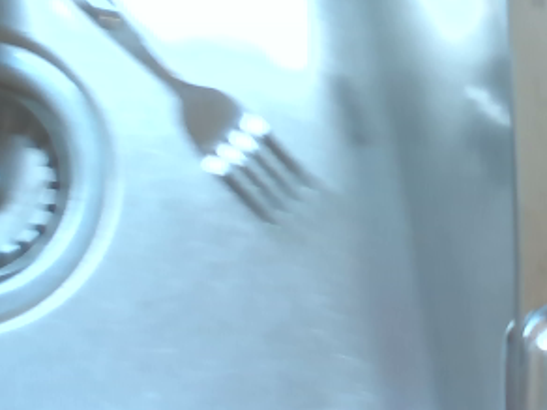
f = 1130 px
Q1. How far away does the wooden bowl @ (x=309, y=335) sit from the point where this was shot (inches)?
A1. Can't see any wooden bowl

Q2. Can you tell how far the fork @ (x=220, y=141) is from the camera (inches)?
A2. 17.4 inches

Q3. From the camera, how far is point (x=143, y=362) (inches)?
A3. 17.3 inches

